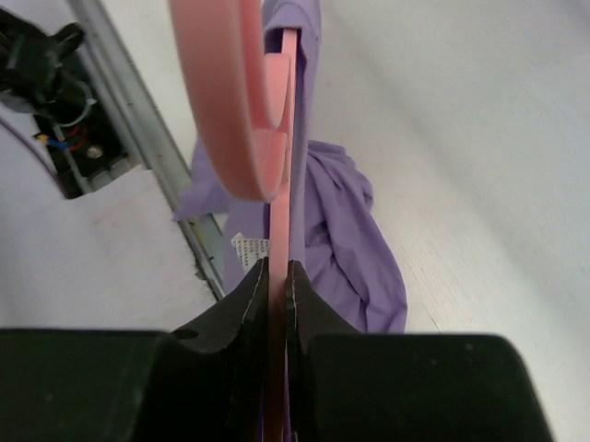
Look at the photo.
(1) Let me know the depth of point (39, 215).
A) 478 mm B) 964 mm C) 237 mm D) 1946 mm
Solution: A
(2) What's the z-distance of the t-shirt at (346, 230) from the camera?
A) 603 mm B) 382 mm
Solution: B
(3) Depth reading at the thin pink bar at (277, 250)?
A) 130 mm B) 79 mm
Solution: A
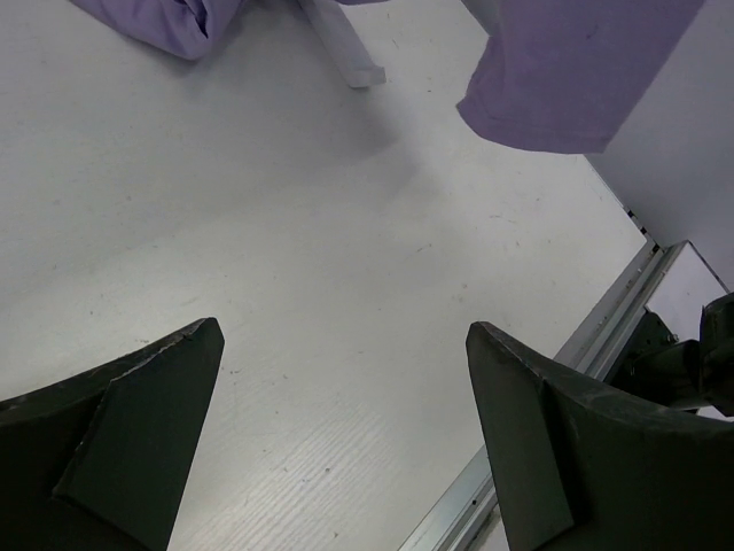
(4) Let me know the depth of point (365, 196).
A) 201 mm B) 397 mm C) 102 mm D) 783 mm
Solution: B
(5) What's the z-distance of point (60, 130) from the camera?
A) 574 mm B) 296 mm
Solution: B
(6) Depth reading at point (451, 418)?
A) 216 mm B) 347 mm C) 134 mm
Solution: B
